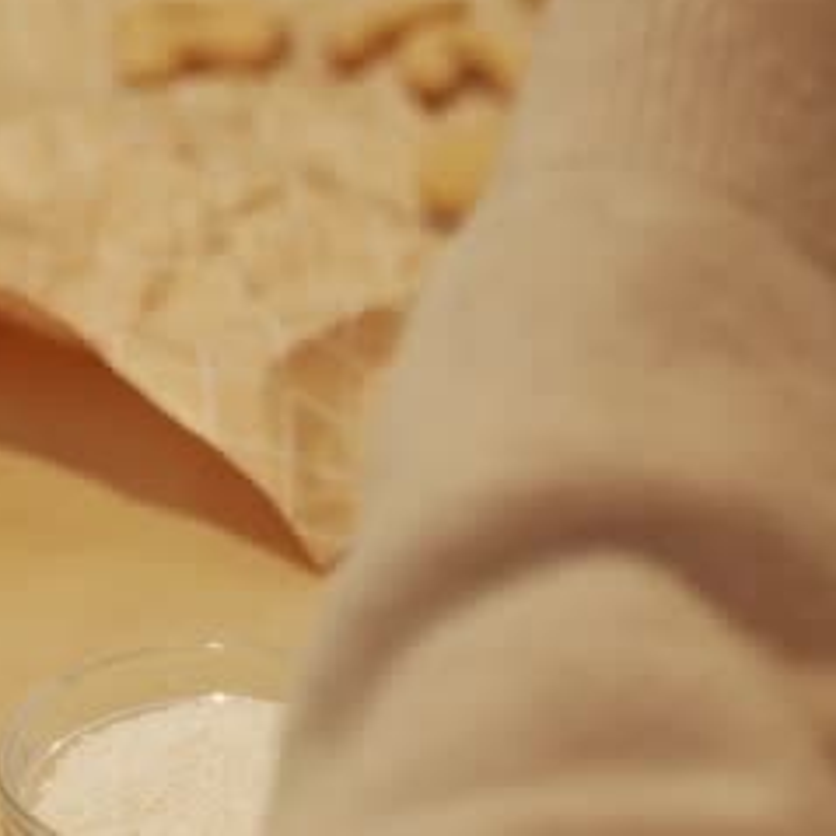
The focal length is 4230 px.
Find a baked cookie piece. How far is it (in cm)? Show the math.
Position in the image: (197, 40)
Opposite edges: (117, 43), (285, 33)
Span in pixels = √((285 − 117)² + (43 − 33)²) = 168 px
Actual span ≈ 4.9 cm
Depth = focal length × actual span / span in pixels = 4230 × 4.9 / 168 = 123.4 cm
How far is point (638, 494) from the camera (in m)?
0.660
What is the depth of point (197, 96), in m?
1.211
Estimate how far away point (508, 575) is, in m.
0.661
